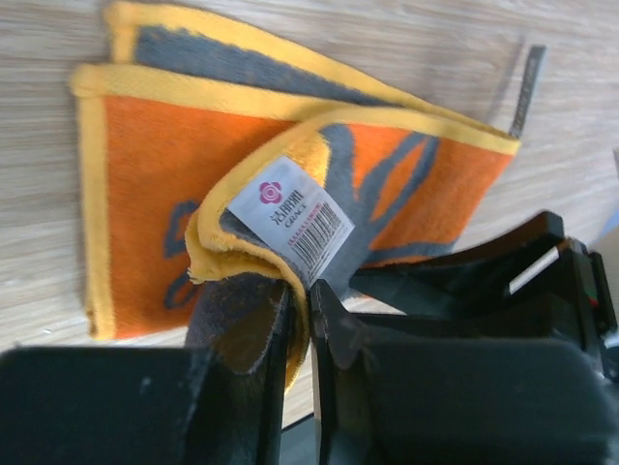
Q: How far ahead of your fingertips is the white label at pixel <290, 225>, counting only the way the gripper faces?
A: 21 millimeters
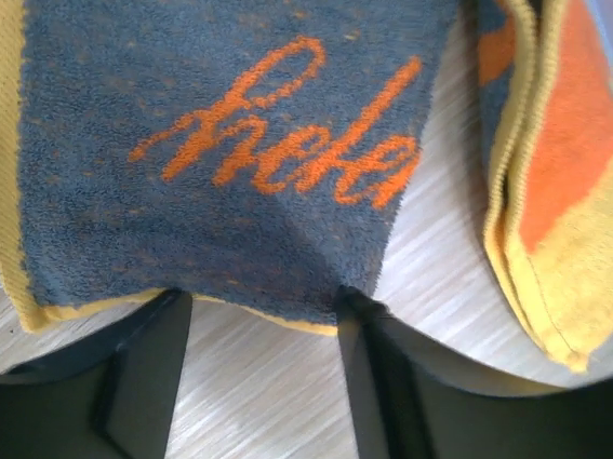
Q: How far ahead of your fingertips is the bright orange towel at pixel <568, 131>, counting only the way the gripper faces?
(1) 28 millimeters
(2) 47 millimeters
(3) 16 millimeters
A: (2) 47 millimeters
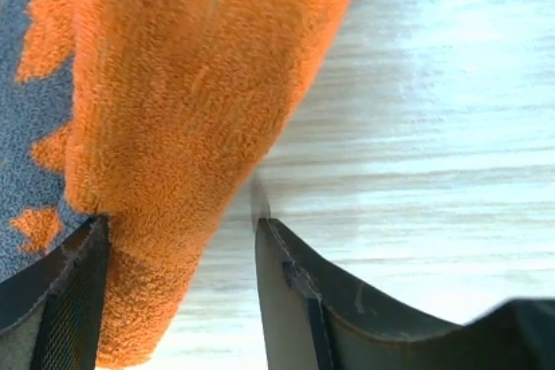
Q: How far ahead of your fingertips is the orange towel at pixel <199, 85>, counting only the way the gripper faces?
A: 9 millimeters
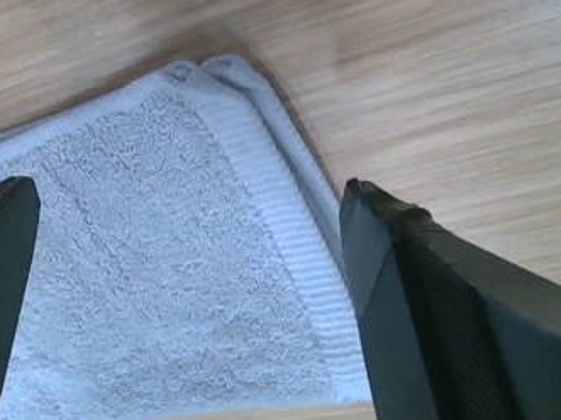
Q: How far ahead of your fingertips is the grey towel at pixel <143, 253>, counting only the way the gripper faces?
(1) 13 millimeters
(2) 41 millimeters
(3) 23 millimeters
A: (3) 23 millimeters
